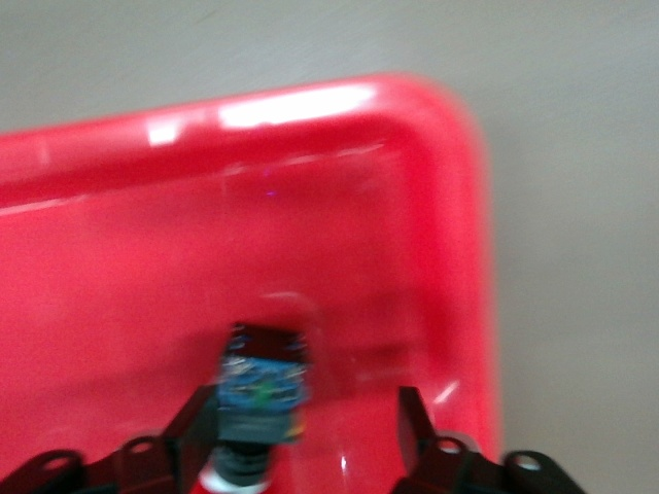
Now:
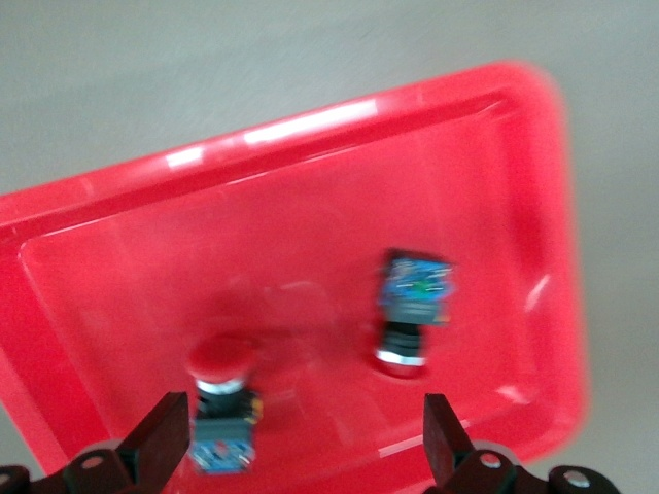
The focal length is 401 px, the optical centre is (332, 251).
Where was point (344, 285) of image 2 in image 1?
[174, 367]
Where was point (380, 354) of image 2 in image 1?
[206, 474]
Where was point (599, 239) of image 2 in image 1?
[545, 329]
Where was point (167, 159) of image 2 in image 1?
out of view
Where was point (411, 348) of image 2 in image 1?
[249, 474]
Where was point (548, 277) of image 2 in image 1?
[457, 383]
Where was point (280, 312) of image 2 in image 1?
[80, 396]
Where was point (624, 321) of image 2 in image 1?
[571, 435]
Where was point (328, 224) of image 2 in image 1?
[149, 284]
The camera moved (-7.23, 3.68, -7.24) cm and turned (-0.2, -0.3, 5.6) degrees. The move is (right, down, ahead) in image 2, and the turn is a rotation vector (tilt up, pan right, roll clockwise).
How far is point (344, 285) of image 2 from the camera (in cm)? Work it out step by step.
Match in image 1: (174, 367)
Lens distortion: small
Corrected for the turn = (174, 367) rotated by (0.2, 0.3, -5.6) degrees = (189, 380)
Shift in x = 189 − 344 = -155 px
Pixels from centre = 189 − 332 = -143 px
Depth = (focal length × move right − pixels from centre × move ahead) ÷ shift = (401 × (-7.23) − (-143) × (-7.24)) ÷ (-155) = (-2899.23 − 1035.32) ÷ (-155) = -3934.55 ÷ (-155) = 25.4 cm
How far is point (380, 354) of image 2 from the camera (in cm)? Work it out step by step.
Match in image 1: (206, 474)
Lens distortion: small
Corrected for the turn = (206, 474) rotated by (0.2, 0.3, -5.6) degrees = (231, 483)
Shift in x = 231 − 380 = -149 px
Pixels from centre = 231 − 332 = -101 px
Depth = (focal length × move right − pixels from centre × move ahead) ÷ shift = (401 × (-7.23) − (-101) × (-7.24)) ÷ (-149) = (-2899.23 − 731.24) ÷ (-149) = -3630.47 ÷ (-149) = 24.4 cm
